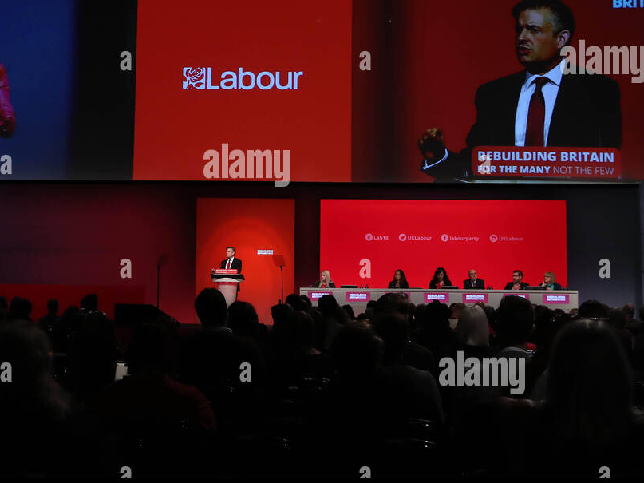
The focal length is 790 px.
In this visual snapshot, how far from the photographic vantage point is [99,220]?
12.1 m

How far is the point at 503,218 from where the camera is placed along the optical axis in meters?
12.4

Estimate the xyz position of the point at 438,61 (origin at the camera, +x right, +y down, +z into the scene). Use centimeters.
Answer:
(148, -229, 1014)

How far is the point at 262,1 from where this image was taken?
32.8 feet

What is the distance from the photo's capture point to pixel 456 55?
10.1 metres

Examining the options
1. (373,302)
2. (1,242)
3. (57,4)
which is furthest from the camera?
(1,242)

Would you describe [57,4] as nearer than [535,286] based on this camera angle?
Yes

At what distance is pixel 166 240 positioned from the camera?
1219 cm

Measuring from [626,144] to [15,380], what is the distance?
9.41 m

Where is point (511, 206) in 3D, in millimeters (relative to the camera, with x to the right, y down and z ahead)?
(2883, -545, 12367)

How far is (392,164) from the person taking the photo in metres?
10.1

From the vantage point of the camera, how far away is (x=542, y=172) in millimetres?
10177

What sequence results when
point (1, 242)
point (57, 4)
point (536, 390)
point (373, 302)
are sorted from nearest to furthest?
point (536, 390) → point (373, 302) → point (57, 4) → point (1, 242)

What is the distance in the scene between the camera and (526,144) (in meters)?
10.1

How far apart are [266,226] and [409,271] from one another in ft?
7.56

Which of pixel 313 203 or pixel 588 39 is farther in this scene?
pixel 313 203

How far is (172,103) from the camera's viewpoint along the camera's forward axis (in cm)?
996

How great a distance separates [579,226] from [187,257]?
6.00 meters

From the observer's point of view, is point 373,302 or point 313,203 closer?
point 373,302

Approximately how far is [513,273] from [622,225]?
202cm

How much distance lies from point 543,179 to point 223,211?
4.83m

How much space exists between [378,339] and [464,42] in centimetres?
788

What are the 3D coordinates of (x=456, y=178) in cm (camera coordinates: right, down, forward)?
(169, -80, 1016)
